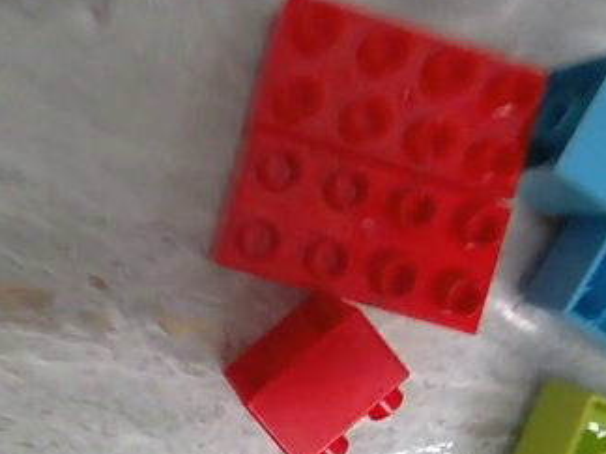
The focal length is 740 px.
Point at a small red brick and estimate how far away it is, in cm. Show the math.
Position in the image: (317, 380)
Opposite edges: (262, 429), (379, 333)
Size in the image = √((379 − 262)² + (429 − 333)²) = 151 px
Physical size ≈ 3.2 cm
Depth = focal length × physical size ÷ size in the image = 740 × 3.2 ÷ 151 = 15.7 cm
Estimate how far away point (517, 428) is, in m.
0.193
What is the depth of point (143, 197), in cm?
17.7
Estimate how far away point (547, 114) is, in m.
0.173
